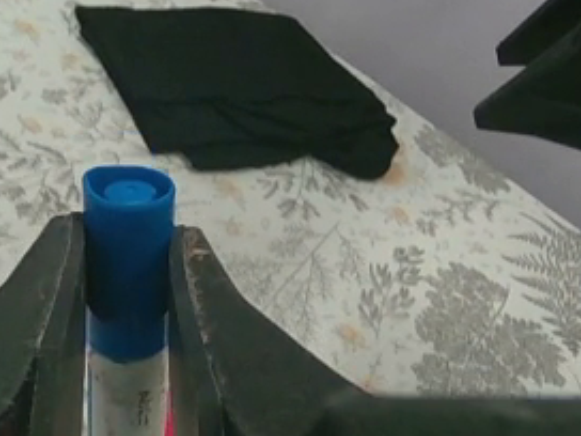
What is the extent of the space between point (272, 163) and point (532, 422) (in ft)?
1.944

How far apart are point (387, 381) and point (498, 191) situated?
10.72 inches

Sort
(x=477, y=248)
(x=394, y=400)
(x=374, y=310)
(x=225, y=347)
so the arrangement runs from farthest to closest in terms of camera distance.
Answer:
(x=477, y=248)
(x=374, y=310)
(x=225, y=347)
(x=394, y=400)

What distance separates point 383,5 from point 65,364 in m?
0.752

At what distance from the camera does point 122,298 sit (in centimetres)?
14.1

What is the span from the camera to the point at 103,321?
0.470ft

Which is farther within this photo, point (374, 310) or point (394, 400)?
point (374, 310)

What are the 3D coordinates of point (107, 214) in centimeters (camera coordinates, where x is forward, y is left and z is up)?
(13.4, 3.0, 0.0)

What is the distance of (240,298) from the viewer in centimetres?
10.8

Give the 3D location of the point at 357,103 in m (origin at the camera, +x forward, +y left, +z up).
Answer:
(0.694, -0.052, 0.093)

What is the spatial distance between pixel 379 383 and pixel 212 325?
43.5 centimetres

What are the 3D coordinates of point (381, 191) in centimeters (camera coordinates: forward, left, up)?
(66.5, -6.7, 2.2)

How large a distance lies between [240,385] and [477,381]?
50.3 centimetres

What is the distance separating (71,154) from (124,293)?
16.46 inches

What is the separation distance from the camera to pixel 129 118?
0.591 meters

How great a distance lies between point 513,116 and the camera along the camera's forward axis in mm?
413

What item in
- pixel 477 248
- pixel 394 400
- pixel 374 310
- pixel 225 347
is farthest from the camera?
pixel 477 248

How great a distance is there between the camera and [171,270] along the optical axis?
12.8 centimetres

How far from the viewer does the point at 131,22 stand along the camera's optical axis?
26.15 inches

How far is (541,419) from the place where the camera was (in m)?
0.036

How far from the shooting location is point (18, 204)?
0.485m

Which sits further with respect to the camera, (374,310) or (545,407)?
(374,310)

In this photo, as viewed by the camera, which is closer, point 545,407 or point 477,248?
point 545,407
